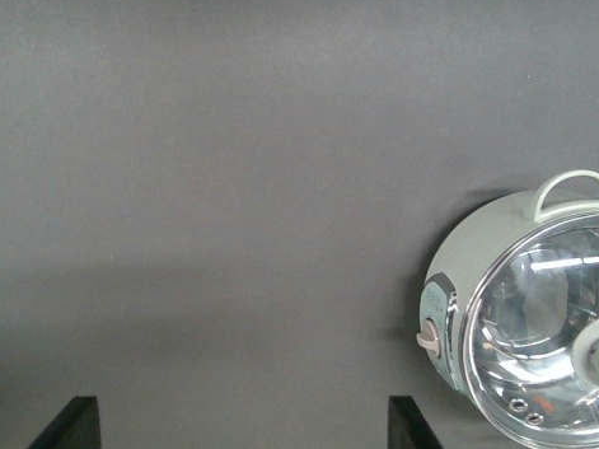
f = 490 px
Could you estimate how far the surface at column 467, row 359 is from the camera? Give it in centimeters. 46.7 cm.
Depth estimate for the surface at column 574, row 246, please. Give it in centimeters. 53.2 cm.
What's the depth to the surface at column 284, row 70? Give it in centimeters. 52.7 cm.
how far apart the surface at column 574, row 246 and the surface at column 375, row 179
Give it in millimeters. 217 mm.
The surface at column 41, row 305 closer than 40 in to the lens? Yep.
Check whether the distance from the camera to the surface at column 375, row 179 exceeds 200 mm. Yep.
